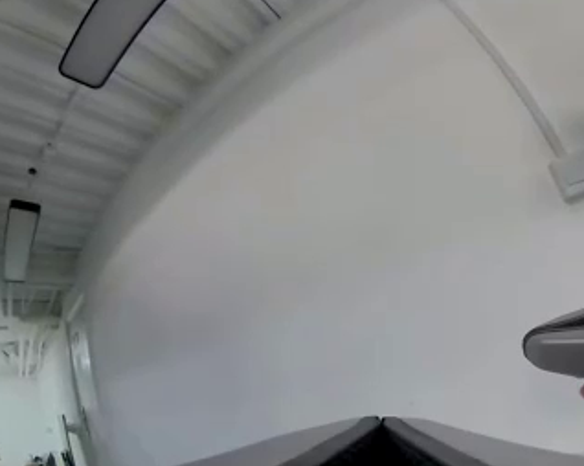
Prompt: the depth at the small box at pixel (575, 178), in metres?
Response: It's 0.357 m away.

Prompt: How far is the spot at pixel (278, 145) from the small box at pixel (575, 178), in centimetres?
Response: Around 86.8 cm, point to point.

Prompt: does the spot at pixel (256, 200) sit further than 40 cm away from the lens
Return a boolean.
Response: true

